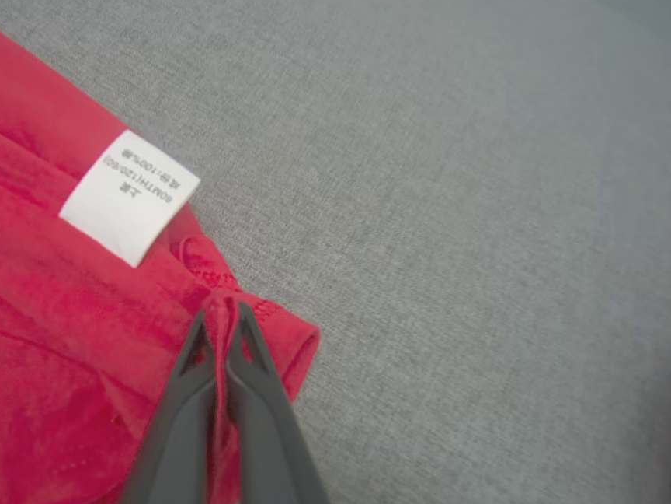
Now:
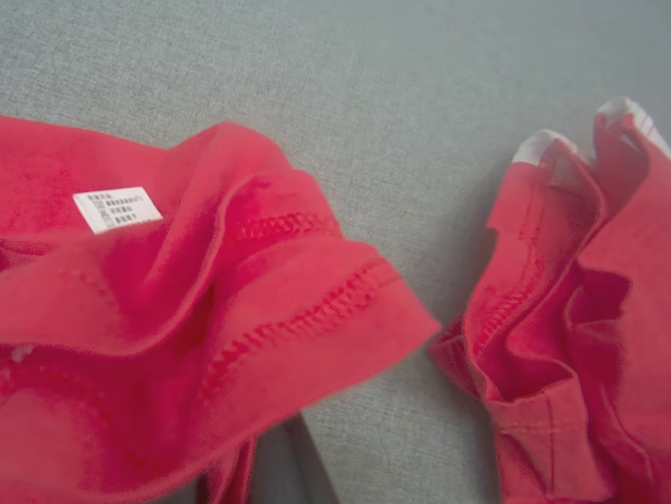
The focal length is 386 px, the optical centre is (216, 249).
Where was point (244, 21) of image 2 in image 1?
[494, 66]
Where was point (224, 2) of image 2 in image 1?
[474, 43]
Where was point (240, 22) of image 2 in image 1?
[490, 66]
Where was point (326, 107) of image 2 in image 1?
[581, 177]
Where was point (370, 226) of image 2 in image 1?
[629, 322]
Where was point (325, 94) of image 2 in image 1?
[579, 163]
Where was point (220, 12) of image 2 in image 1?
[470, 52]
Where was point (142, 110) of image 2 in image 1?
[392, 128]
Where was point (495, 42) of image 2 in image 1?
out of view
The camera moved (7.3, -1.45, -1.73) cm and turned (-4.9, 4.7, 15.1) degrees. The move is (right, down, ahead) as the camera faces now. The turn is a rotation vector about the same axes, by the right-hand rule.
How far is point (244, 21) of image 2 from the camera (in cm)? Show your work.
Same point in image 1: (494, 66)
Lens distortion: too large to triangulate
Estimated depth: about 19.2 cm
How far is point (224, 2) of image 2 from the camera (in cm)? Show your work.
Same point in image 1: (474, 43)
Lens distortion: too large to triangulate
Estimated depth: about 19.5 cm
